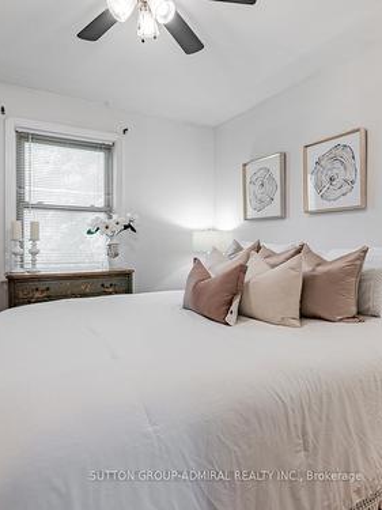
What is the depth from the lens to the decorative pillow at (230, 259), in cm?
243.4
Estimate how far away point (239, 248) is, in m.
2.759
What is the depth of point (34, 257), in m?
3.152
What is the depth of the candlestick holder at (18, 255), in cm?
317.2
